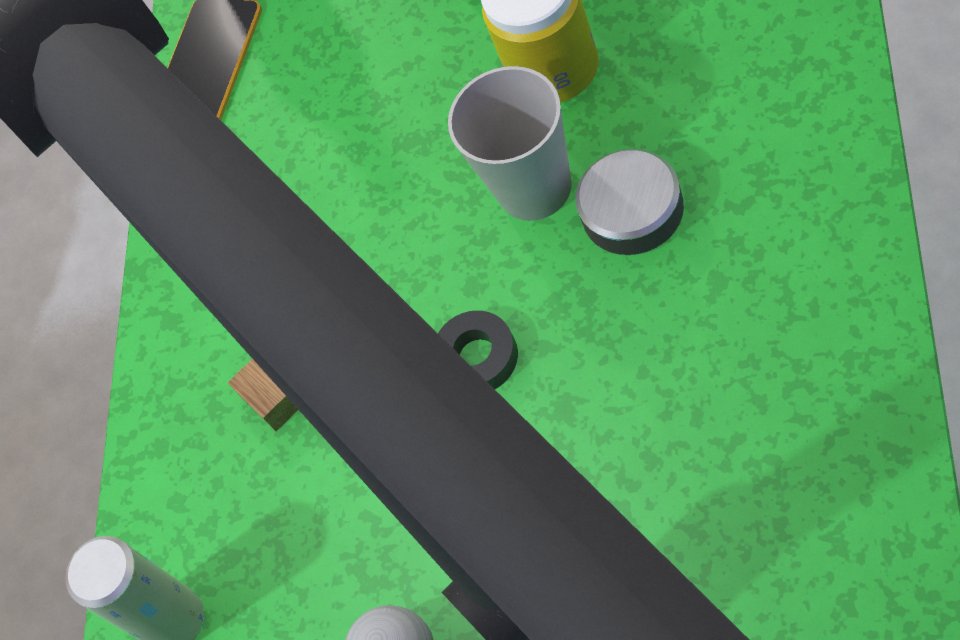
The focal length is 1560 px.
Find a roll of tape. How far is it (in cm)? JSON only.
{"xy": [487, 331], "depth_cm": 124.9}
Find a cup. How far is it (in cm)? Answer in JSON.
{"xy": [509, 130], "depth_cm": 130.0}
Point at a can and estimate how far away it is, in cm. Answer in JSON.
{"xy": [630, 201], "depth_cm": 125.1}
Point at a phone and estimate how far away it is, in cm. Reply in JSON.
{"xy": [214, 48], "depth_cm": 147.0}
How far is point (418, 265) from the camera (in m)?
1.316
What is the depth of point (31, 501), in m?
2.207
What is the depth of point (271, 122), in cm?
142.4
